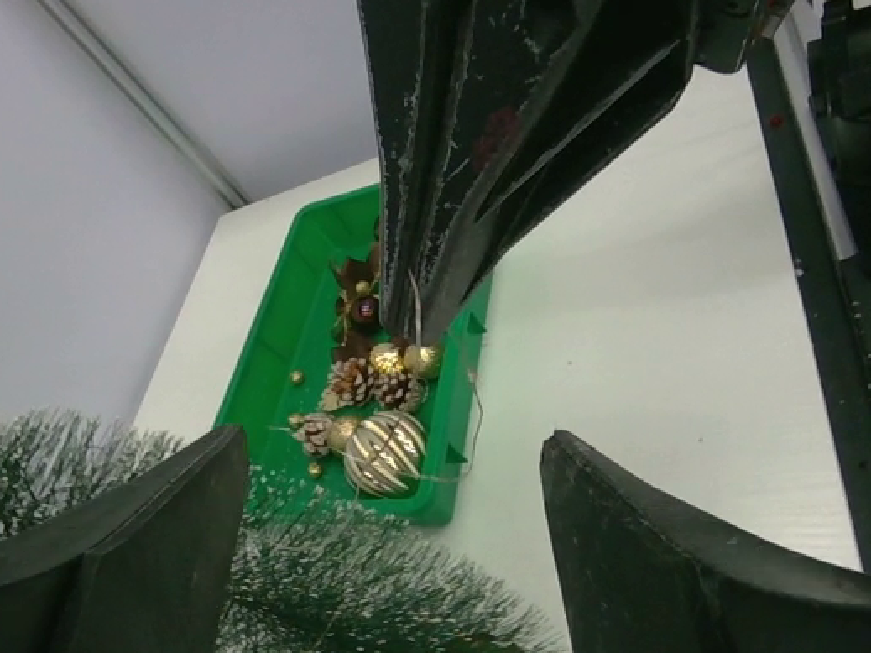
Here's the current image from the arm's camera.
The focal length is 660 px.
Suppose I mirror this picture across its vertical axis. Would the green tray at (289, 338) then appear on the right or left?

right

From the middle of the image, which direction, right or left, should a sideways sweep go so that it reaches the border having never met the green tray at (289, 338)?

right

